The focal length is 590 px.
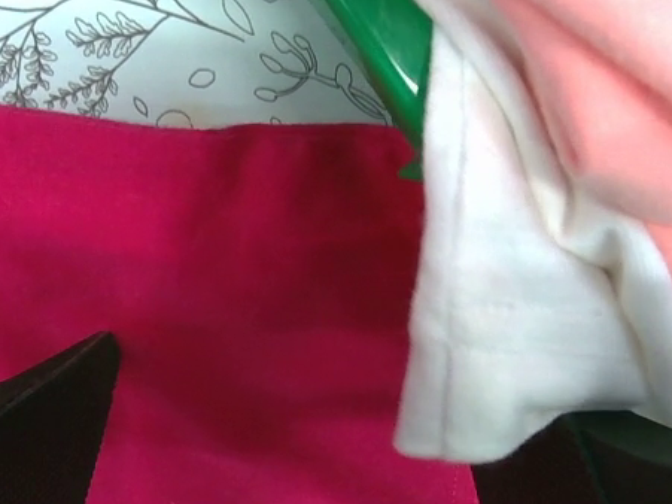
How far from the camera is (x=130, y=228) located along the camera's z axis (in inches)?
5.58

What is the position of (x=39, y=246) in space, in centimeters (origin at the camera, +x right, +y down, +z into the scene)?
(-7.3, -0.1, 13.8)

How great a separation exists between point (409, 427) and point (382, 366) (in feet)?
0.23

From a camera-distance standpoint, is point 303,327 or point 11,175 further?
point 303,327

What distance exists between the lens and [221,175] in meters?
0.14

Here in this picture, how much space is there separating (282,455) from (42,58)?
118 mm

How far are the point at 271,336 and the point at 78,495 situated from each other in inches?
2.37

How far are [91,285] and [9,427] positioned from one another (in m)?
0.06

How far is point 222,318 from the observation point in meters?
0.15

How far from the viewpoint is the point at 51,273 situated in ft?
0.46

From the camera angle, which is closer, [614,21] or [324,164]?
[614,21]

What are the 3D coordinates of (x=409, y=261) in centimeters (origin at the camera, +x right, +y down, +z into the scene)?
(1.9, 0.3, 15.6)

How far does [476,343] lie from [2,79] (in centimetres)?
12.1

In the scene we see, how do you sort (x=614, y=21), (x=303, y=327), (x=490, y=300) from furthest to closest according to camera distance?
(x=303, y=327) → (x=490, y=300) → (x=614, y=21)

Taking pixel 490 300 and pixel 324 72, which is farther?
pixel 324 72

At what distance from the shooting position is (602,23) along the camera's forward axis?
0.214 feet

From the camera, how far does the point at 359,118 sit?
14.9cm

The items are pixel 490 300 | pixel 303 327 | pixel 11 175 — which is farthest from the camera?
pixel 303 327

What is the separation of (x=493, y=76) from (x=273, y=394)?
0.346ft

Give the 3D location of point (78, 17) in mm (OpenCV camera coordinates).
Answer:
(-60, -55, 132)

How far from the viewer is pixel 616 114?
0.07m

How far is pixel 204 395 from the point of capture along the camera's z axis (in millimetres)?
154

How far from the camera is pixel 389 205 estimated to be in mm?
151
